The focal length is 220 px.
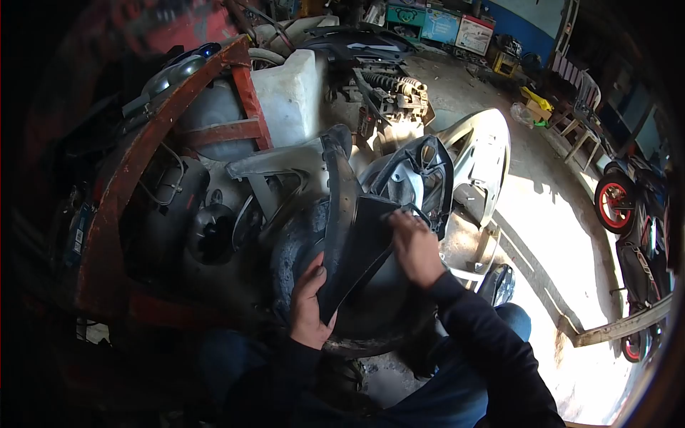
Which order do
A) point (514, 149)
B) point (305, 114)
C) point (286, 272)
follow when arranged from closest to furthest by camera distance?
point (286, 272) < point (305, 114) < point (514, 149)

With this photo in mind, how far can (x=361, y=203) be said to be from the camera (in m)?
0.435

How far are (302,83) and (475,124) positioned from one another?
0.624 metres

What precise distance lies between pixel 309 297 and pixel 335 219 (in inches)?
5.54

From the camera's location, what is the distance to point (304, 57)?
689 millimetres

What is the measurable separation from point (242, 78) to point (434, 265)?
0.790 m

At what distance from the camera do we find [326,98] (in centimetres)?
120.8

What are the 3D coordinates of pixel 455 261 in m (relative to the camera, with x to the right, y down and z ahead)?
(0.453, 0.168, 0.826)

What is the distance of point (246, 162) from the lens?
0.682 meters

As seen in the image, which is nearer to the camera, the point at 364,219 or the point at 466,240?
the point at 364,219

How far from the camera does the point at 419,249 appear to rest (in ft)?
1.106

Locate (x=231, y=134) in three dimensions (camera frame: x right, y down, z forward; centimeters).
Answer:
(-48.2, -36.0, 77.7)

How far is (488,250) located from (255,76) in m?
1.216

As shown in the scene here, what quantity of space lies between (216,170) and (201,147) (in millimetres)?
153

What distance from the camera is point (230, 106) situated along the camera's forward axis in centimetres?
73.7

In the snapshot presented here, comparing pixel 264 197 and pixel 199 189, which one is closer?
pixel 264 197

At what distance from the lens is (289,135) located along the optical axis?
91.2cm

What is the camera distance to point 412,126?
69.7 centimetres

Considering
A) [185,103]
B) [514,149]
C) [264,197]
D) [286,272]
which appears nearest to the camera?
[185,103]

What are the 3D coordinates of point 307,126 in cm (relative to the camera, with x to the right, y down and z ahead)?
(-17.3, -41.6, 89.1)

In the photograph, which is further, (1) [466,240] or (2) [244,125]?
(1) [466,240]

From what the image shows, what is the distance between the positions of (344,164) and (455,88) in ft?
5.305

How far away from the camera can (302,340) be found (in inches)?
10.78
